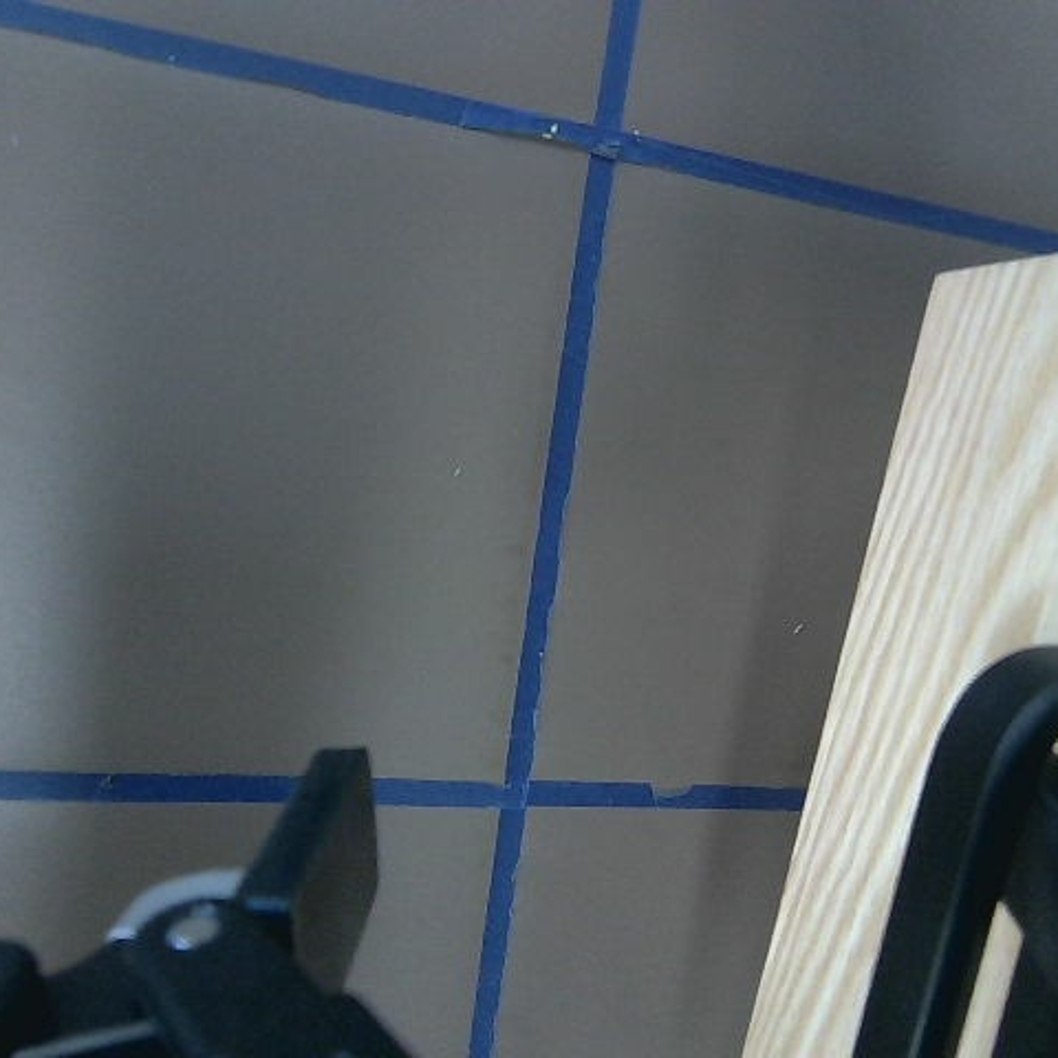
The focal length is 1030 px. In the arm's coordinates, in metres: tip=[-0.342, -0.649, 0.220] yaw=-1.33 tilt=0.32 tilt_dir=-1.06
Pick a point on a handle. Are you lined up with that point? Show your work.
Handle: pixel (986, 836)
Going straight down, the gripper lands at: (464, 566)
Offset right in the picture ≈ 0.026 m
Offset up in the picture ≈ 0.002 m
Picture right, in the arm's axes = (cos(yaw), sin(yaw)) = (cos(-1.33), sin(-1.33)) = (0.238, -0.971)
Picture up, in the arm's axes = (-sin(yaw), cos(yaw)) = (0.971, 0.238)
Move = offset right × picture right + offset up × picture up = 0.026 × (0.238, -0.971) + 0.002 × (0.971, 0.238) = (0.008, -0.025) m
Goal = tip + move = (-0.342, -0.649) + (0.008, -0.025) = (-0.334, -0.674) m
Length of the move = √(0.008² + (-0.025)²) = 0.026 m
Lined up (within 0.02 m)? 0.026 ≥ 0.02, so no
